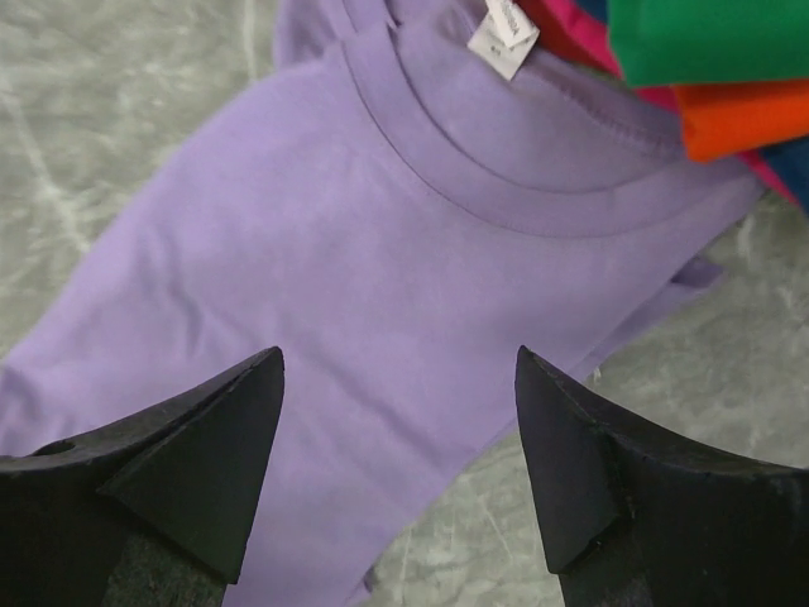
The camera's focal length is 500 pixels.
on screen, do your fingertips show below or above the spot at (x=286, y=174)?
Below
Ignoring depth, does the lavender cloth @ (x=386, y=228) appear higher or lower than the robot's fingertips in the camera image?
Higher
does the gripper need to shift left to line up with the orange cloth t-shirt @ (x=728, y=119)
No
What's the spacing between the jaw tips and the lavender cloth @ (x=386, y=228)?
About 11.5cm
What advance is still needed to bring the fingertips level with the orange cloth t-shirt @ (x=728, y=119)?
About 5.4cm
